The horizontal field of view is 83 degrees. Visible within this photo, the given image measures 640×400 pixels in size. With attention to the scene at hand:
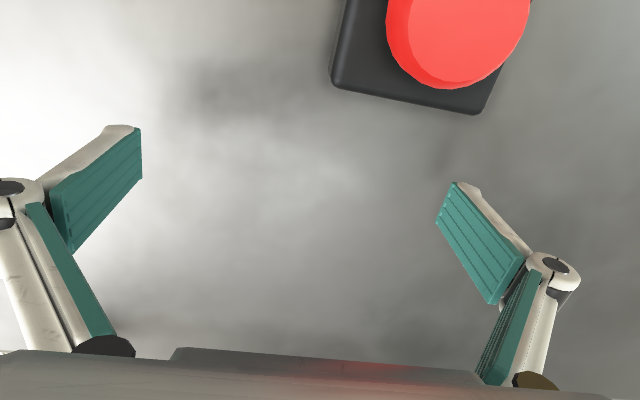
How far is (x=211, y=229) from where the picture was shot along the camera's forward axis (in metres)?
0.218

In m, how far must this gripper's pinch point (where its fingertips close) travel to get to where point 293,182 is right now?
0.033

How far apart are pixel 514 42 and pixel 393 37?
0.041 m

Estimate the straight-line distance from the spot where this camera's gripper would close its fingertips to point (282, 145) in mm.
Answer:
31

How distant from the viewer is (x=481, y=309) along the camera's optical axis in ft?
0.875

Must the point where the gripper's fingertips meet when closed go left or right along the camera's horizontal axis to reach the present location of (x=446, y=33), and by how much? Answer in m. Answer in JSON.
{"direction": "right", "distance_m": 0.051}

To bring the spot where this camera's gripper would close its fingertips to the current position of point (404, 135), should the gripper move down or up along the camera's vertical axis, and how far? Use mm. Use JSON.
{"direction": "up", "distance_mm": 24}

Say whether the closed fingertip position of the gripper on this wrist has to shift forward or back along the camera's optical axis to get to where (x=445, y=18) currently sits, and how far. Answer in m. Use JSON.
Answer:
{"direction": "back", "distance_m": 0.053}

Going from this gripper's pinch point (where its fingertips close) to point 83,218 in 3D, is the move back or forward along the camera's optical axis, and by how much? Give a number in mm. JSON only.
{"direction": "back", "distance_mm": 54}

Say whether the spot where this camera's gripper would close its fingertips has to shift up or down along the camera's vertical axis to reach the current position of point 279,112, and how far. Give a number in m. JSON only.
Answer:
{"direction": "up", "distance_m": 0.034}

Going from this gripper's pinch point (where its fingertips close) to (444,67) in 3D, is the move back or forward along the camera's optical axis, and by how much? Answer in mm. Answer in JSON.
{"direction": "back", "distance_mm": 45}

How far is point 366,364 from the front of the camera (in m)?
0.062

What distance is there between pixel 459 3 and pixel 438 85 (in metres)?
0.027

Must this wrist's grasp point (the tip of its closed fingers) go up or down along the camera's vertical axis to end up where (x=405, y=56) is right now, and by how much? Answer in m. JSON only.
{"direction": "up", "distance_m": 0.040}

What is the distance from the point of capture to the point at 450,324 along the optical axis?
273 millimetres

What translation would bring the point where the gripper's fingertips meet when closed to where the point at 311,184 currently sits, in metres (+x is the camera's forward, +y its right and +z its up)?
(0.034, 0.004, -0.001)

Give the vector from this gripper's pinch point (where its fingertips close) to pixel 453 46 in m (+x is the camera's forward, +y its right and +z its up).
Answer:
(-0.049, 0.054, 0.042)

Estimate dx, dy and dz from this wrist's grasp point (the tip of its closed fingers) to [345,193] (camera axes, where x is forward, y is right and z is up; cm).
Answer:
(3.8, 2.3, -0.6)

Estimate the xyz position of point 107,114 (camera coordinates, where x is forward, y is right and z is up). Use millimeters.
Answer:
(180, -106, 43)

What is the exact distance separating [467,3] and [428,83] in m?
0.028
